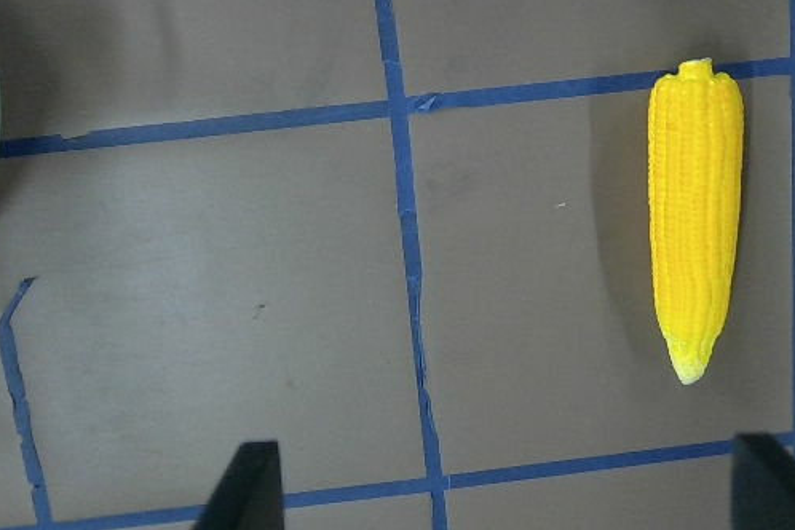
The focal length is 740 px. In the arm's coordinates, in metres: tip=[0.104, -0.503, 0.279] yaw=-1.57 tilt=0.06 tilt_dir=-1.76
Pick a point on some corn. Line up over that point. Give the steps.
Corn: at (693, 104)
Going straight down, the gripper lands at: (442, 230)
Offset right in the image ≈ 0.134 m
Offset up in the image ≈ 0.072 m
Image right, in the arm's axes = (cos(yaw), sin(yaw)) = (cos(-1.57), sin(-1.57)) = (0.001, -1.000)
Image up, in the arm's axes = (-sin(yaw), cos(yaw)) = (1.000, 0.001)
Move = offset right · image right + offset up · image up = 0.134 · (0.001, -1.000) + 0.072 · (1.000, 0.001) = (0.072, -0.134) m
Target = tip + move = (0.104, -0.503) + (0.072, -0.134) = (0.176, -0.637) m
Length of the move = √(0.072² + (-0.134)²) = 0.152 m
Lined up before moving (within 0.02 m)? 0.152 ≥ 0.02, so no
